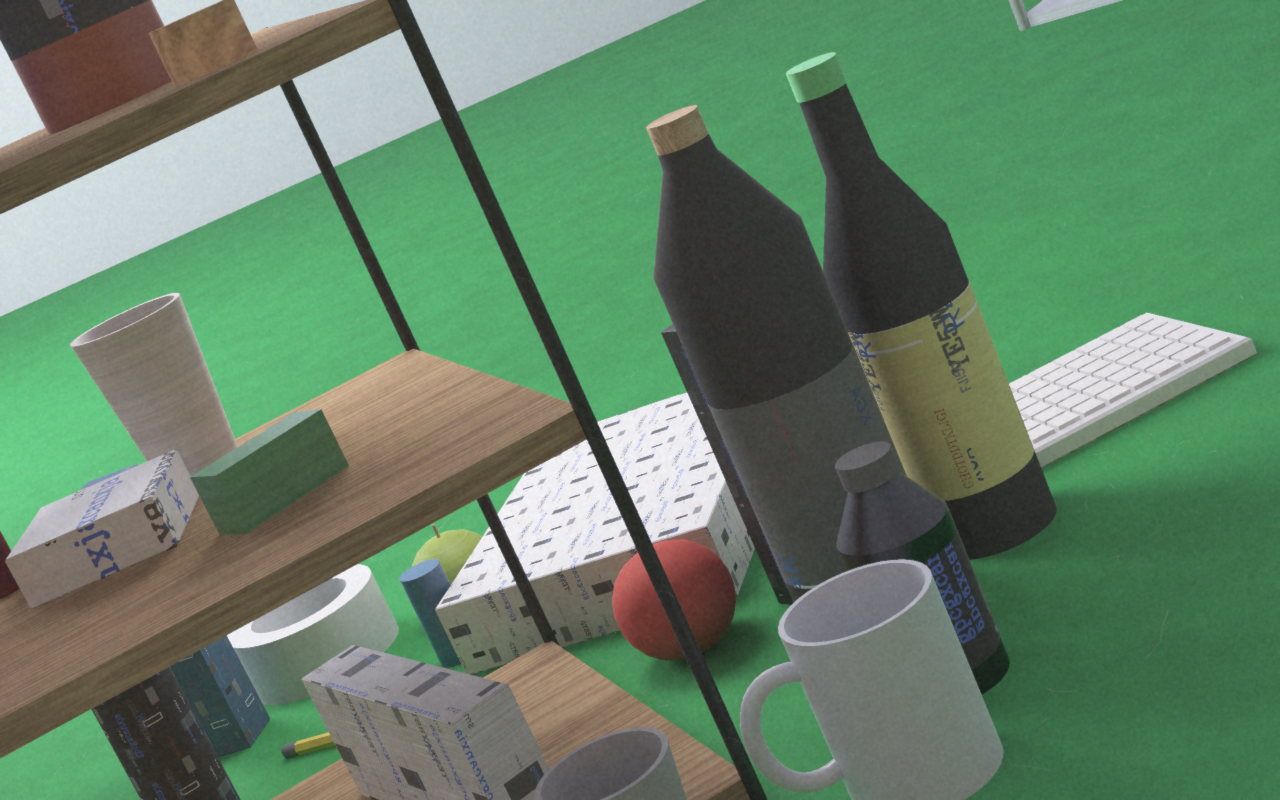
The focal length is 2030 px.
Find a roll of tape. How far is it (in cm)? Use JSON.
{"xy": [314, 636], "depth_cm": 142.4}
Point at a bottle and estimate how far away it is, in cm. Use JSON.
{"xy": [762, 345], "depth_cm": 108.8}
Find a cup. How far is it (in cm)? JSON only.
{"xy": [158, 382], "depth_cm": 111.8}
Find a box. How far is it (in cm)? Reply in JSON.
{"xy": [425, 729], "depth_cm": 105.2}
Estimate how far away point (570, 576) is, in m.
1.302
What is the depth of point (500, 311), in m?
2.376
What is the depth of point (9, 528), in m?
2.379
